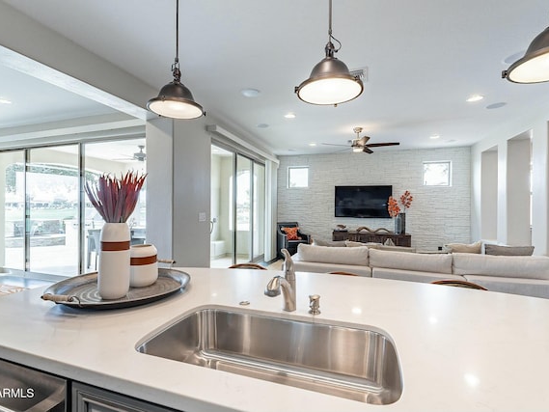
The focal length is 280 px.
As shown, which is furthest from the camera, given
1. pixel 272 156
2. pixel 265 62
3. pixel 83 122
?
pixel 272 156

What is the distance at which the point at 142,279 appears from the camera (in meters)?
1.34

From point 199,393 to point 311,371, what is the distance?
571 mm

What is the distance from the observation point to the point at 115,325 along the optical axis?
1009 mm

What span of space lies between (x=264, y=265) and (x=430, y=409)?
5844 millimetres

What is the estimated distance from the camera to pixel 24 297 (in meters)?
1.32

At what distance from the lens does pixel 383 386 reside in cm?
98

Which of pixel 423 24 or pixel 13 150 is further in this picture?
pixel 13 150

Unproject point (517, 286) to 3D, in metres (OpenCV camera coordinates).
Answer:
(2.13, 0.70, 2.45)

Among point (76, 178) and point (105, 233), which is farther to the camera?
point (76, 178)

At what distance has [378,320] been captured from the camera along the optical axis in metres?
1.08

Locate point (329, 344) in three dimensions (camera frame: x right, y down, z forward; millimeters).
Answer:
(213, 539, 1081)

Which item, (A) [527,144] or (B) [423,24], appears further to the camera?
(A) [527,144]

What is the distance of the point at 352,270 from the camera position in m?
2.95

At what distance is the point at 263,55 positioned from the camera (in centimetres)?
251

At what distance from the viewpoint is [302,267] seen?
3.17 m

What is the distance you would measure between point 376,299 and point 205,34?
2241mm

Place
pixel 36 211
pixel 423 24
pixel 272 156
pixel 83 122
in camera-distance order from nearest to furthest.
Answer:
pixel 423 24
pixel 83 122
pixel 36 211
pixel 272 156

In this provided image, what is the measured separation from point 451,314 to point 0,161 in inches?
278

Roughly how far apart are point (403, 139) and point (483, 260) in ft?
11.7

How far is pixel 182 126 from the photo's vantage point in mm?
3463

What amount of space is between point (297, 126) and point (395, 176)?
3.16 meters

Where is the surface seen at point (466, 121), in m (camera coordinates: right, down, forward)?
(3.06, -1.35, 4.46)
